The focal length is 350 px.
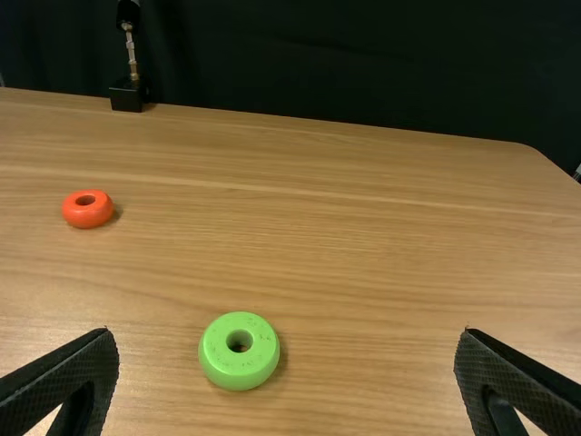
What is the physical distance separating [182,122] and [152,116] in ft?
0.160

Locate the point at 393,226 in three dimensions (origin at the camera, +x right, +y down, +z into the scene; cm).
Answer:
(11.8, 0.8, 38.4)

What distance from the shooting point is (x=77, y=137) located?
0.464m

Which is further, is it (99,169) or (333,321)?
(99,169)

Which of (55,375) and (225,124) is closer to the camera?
(55,375)

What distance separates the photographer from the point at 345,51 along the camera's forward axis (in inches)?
22.61

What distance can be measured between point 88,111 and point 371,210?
44.7 centimetres

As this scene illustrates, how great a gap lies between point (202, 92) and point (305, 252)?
1.349 feet

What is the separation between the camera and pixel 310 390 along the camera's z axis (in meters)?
0.229

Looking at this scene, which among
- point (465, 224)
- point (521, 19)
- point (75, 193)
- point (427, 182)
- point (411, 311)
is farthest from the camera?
point (521, 19)

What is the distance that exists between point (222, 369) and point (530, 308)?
273 millimetres

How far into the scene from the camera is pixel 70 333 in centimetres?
24.2

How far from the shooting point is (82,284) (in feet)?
0.906

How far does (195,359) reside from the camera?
23.8cm

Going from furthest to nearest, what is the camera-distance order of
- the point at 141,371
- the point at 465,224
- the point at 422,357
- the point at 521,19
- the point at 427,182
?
1. the point at 521,19
2. the point at 427,182
3. the point at 465,224
4. the point at 422,357
5. the point at 141,371

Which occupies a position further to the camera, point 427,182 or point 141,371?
point 427,182

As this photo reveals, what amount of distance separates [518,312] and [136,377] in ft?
1.018

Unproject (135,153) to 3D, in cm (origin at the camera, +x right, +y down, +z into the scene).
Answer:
(-18.9, -8.4, 44.6)

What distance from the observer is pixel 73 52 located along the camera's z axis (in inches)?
22.24

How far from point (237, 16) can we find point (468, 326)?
537 mm

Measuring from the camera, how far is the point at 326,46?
0.572 metres

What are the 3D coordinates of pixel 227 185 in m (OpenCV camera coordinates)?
(-0.067, -0.039, 0.411)

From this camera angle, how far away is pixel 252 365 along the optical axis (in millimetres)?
217
